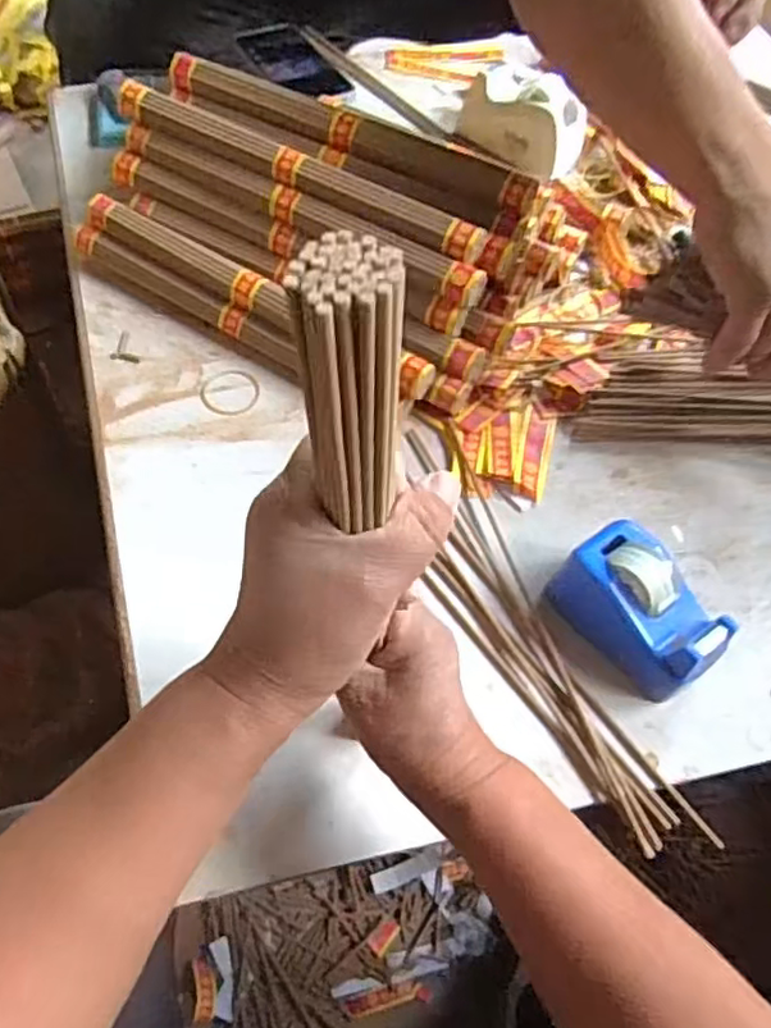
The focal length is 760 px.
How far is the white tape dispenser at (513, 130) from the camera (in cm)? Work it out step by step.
Opposite edges: (467, 88), (584, 146)
Actual size parallel to the image plane ≈ 12.2 cm
Size in pixels = √((584 - 467)² + (146 - 88)²) = 131 px
Depth = focal length × actual size / size in pixels = 760 × 12.2 / 131 = 70.8 cm
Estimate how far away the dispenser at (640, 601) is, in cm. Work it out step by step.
Opposite edges: (578, 545), (704, 672)
Actual size parallel to the image plane ≈ 10.9 cm
Size in pixels = √((704 - 578)² + (672 - 545)²) = 179 px
Depth = focal length × actual size / size in pixels = 760 × 10.9 / 179 = 46.3 cm
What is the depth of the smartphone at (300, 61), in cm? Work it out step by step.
Opposite edges: (247, 31), (347, 91)
Actual size parallel to the image plane ≈ 12.2 cm
Size in pixels = √((347 - 247)² + (91 - 31)²) = 117 px
Depth = focal length × actual size / size in pixels = 760 × 12.2 / 117 = 79.2 cm
